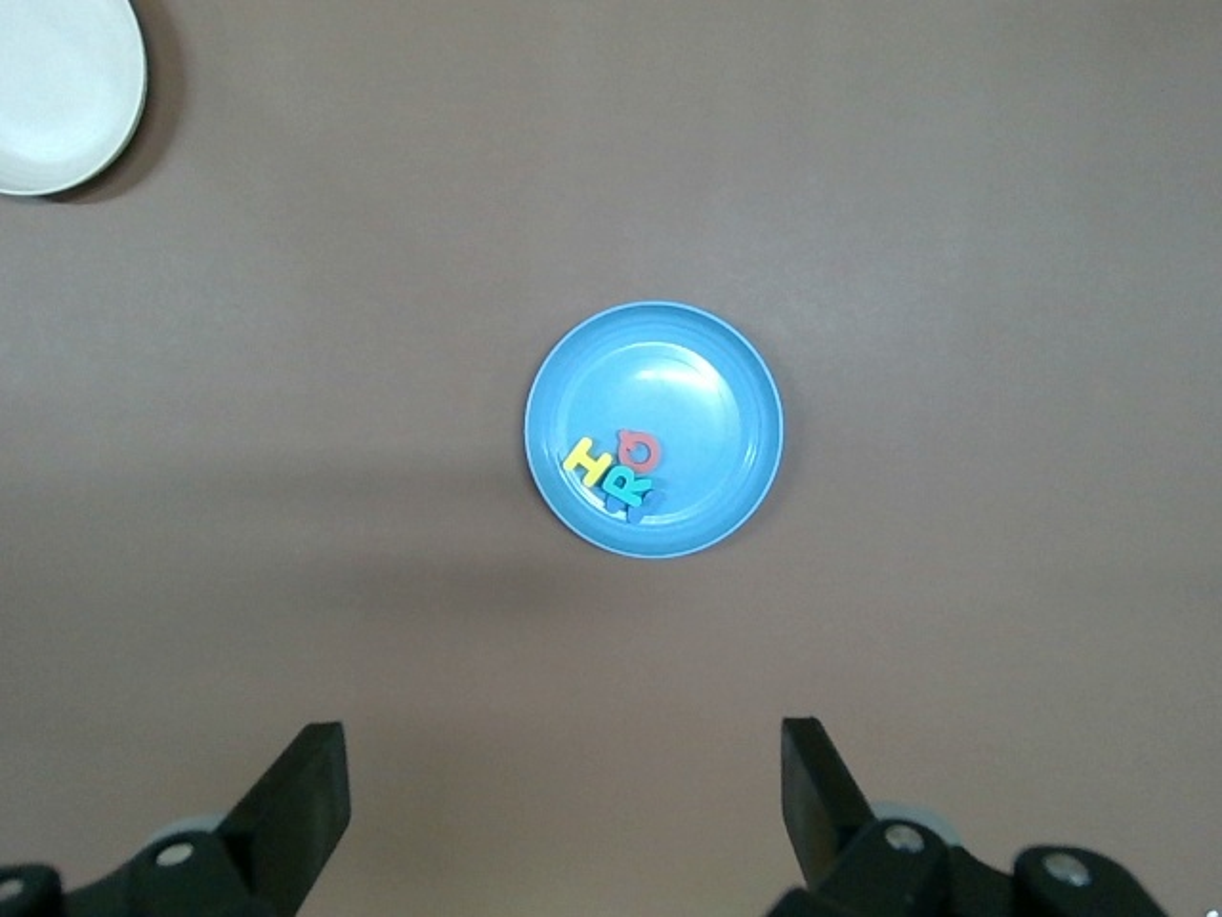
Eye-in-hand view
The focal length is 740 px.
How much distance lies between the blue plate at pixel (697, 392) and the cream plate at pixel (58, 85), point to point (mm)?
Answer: The distance is about 552mm.
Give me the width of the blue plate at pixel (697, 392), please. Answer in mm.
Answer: Just about 199mm.
